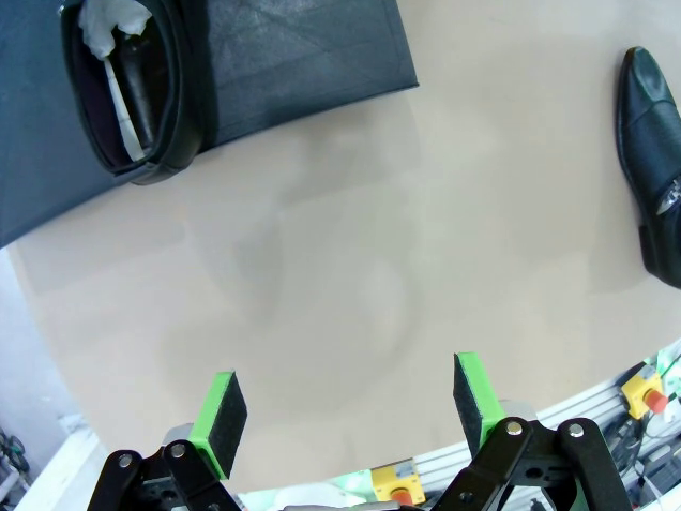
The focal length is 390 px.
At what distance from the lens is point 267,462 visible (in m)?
0.413

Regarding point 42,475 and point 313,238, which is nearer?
point 313,238

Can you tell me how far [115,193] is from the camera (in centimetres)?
33.4

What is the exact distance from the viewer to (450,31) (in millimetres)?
310

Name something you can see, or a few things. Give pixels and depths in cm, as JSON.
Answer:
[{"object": "black stand", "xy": [299, 54], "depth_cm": 24.9}]

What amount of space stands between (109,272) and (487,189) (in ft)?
1.264

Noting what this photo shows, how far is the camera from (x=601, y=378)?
40.6cm

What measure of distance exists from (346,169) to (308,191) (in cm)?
3.8

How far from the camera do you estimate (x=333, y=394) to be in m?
0.392

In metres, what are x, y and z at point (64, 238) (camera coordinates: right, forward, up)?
(-0.294, 0.341, 0.020)

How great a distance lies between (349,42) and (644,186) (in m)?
0.334

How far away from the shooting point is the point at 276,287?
0.362 meters

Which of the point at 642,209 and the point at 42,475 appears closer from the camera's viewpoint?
the point at 642,209

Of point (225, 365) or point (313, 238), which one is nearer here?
point (313, 238)

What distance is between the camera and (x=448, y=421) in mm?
406

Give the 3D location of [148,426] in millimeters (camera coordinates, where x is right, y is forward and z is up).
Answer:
(-233, 397, -206)

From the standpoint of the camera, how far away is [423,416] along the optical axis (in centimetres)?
40.3

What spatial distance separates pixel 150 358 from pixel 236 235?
0.563 ft
